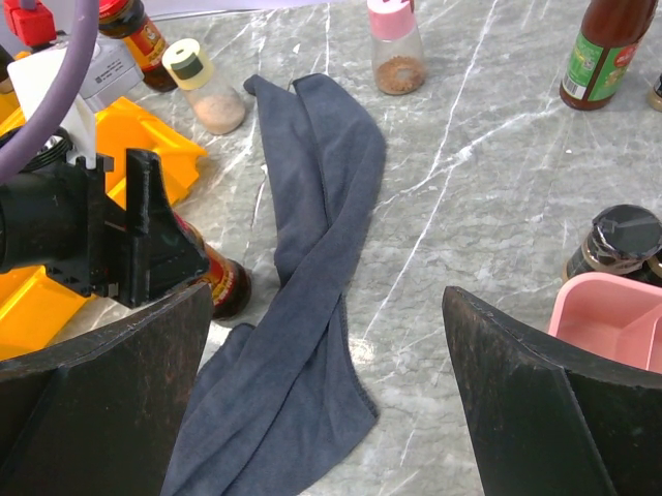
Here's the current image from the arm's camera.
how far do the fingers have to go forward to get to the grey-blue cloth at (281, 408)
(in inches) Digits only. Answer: 1.6
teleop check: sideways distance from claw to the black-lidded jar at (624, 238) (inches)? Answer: right 7.6
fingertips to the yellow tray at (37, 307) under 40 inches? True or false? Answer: True
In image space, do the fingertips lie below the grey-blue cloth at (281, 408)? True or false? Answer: False
